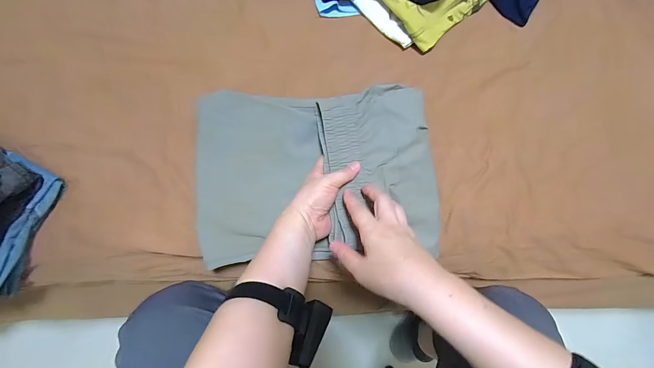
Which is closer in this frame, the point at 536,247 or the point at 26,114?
the point at 26,114

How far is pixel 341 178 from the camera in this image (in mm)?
437

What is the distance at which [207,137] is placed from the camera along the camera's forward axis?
464 millimetres

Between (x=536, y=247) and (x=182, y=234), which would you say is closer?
(x=182, y=234)

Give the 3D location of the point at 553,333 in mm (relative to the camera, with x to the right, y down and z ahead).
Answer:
(302, 200, 429)

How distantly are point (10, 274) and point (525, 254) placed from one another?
78.7 cm

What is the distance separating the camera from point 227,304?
313 mm

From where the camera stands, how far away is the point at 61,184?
462 millimetres

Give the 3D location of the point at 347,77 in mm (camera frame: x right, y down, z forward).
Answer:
(33, -175, 527)

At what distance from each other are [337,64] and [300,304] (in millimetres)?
376

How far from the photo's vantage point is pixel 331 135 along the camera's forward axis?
1.519 ft

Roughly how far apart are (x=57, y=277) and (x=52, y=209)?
13.9cm

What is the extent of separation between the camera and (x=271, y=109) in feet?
1.632

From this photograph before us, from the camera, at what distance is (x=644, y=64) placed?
528 mm

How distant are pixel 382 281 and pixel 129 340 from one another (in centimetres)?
32.4

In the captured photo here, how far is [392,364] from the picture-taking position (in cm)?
87.6

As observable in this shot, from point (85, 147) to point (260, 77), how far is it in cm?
26.6

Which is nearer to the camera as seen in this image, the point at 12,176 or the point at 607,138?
the point at 12,176

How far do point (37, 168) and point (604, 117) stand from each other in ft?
2.836

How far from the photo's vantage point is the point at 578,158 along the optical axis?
51.4 centimetres

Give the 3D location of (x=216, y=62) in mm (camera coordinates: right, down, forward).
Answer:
(-172, -189, 499)
